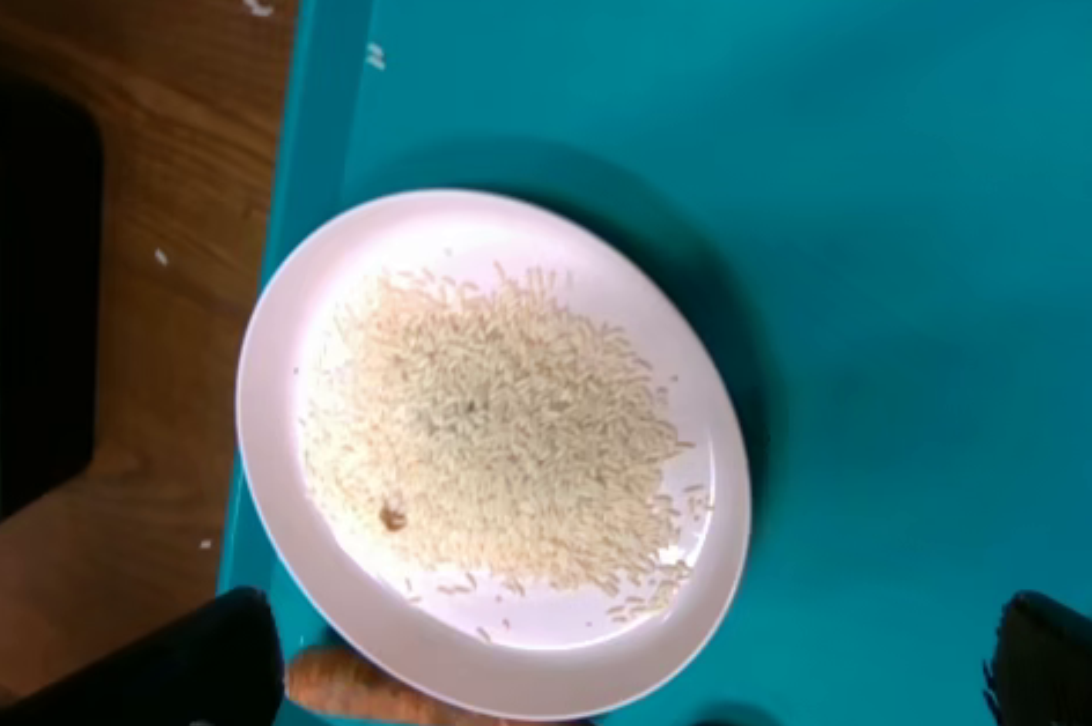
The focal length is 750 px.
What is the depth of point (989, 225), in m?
0.204
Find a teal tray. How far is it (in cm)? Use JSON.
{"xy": [977, 169], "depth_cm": 20.1}
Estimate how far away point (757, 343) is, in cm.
23.1
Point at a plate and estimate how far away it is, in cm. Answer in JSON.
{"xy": [535, 655], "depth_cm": 28.3}
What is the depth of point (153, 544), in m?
0.338
